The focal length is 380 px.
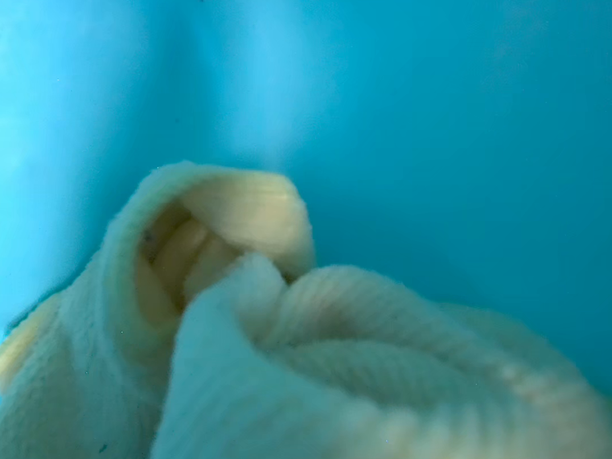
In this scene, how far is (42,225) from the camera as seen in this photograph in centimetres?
9.3

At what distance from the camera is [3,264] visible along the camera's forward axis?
96mm

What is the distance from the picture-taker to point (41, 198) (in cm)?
8.9

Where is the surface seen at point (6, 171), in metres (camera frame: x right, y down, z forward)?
(-0.071, -0.013, 0.082)

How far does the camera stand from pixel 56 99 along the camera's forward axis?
0.076 metres

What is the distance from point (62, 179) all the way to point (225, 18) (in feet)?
0.179

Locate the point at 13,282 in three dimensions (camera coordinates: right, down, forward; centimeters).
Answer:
(-8.2, 1.4, 9.9)

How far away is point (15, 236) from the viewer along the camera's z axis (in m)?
0.092

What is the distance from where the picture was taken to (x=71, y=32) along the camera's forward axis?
0.069 metres

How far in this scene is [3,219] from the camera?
89 millimetres

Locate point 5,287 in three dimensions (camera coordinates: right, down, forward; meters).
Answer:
(-0.084, 0.015, 0.099)

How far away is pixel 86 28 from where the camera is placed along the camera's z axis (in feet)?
0.229

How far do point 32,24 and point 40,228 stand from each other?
4.9cm

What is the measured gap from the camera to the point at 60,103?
0.077 meters
